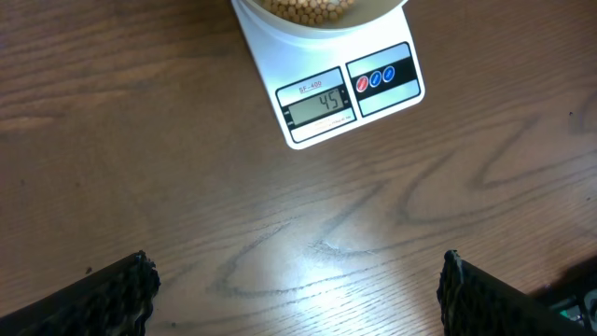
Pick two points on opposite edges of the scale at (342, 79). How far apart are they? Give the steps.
Real size ~ 15.0 cm
Edges: (261, 77), (406, 20)
Size in pixels = sqrt((406 - 261)**2 + (77 - 20)**2) = 156 px
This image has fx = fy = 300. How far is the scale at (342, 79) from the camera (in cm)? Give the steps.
Depth = focal length * real size / size in pixels = 300 * 15.0 / 156 = 28.8 cm
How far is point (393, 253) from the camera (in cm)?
33.2
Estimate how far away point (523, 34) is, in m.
0.33
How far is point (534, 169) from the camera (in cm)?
34.4
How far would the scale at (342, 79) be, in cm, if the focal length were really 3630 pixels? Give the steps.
Depth = focal length * real size / size in pixels = 3630 * 15.0 / 156 = 349.0 cm
